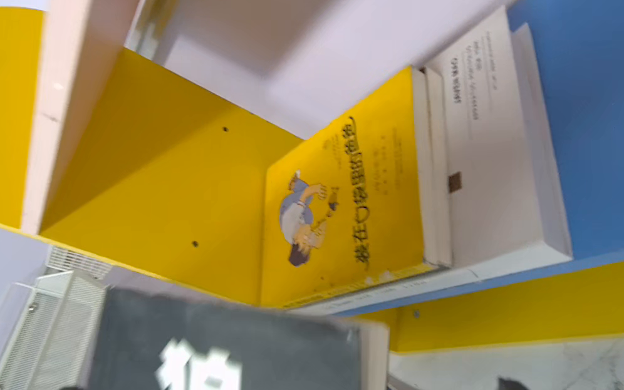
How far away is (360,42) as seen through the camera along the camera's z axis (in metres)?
0.463

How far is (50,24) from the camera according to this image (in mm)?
130

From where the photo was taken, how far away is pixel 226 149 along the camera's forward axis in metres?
0.453

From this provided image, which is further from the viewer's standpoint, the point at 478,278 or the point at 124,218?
the point at 124,218

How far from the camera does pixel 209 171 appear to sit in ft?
1.423

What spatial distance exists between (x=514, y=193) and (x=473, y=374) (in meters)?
0.238

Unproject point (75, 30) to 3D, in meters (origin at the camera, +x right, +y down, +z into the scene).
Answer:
(-0.078, -0.051, 0.131)

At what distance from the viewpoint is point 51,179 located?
25.3cm

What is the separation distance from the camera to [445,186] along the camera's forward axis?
29.2 centimetres

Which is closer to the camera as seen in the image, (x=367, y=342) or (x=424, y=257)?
(x=367, y=342)

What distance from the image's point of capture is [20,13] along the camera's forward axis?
14.41 inches

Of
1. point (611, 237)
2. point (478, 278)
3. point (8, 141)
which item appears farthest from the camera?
point (8, 141)

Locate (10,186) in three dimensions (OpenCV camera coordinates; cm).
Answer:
(-24.2, -0.6, 32.2)

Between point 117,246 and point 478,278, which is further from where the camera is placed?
point 117,246

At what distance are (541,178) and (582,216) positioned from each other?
0.027 meters

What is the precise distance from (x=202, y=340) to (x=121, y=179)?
0.802ft

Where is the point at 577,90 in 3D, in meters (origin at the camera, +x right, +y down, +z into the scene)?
(0.159, -0.060, 0.263)

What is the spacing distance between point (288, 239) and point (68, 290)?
382mm

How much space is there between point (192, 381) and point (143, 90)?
1.047 ft

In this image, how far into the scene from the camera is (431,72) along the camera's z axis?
1.076 ft

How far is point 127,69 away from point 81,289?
347 mm

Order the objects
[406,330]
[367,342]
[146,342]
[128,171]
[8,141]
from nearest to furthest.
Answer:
[367,342]
[146,342]
[8,141]
[128,171]
[406,330]

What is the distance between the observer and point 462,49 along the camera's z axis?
12.80 inches
